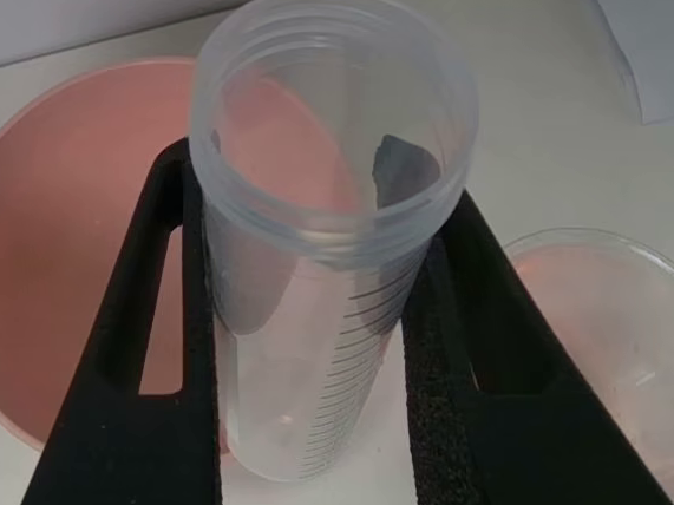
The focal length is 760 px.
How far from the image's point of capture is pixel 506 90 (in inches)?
14.44

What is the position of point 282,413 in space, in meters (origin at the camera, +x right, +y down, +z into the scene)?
(-0.010, 0.028, 0.137)

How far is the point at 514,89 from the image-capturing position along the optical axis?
0.37m

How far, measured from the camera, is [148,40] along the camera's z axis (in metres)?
0.37

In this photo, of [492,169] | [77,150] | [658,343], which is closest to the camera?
[658,343]

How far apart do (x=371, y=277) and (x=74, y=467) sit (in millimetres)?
45

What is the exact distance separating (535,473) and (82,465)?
4.2cm

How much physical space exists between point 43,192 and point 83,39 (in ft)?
0.34

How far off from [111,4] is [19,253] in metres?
0.13

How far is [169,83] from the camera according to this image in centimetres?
28.7

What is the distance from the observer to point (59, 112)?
0.28 metres

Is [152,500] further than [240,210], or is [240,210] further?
[240,210]

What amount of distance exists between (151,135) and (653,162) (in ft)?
0.73

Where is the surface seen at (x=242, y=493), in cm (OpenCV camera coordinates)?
(-3.9, 9.7, 31.4)

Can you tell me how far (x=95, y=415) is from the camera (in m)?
0.07

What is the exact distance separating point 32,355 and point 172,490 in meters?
0.24

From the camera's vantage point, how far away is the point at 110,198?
12.41 inches

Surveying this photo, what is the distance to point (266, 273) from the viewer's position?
100 mm

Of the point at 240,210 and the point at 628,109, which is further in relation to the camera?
the point at 628,109

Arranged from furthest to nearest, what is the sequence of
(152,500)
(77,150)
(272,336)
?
(77,150) → (272,336) → (152,500)

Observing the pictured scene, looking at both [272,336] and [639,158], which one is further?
[639,158]

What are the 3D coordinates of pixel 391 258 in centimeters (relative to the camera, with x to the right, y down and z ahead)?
(0.6, 0.1, 9.8)

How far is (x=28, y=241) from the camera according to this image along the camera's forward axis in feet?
0.96
